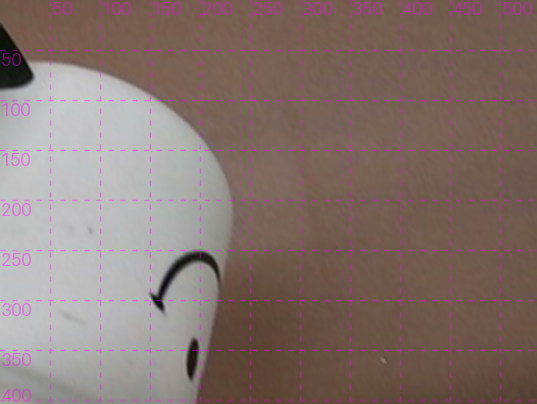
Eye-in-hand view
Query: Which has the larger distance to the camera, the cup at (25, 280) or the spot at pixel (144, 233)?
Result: The spot at pixel (144, 233).
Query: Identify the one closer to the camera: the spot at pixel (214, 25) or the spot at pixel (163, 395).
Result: The spot at pixel (163, 395).
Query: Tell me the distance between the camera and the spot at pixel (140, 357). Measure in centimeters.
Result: 13.8 centimetres.
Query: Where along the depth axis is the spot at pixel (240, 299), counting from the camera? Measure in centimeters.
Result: 45.0 centimetres.
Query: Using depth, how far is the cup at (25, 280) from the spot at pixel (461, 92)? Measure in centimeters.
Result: 37.9 centimetres.
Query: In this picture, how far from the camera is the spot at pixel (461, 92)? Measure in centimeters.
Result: 46.3 centimetres.
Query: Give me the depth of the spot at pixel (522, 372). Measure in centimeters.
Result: 44.2 centimetres.
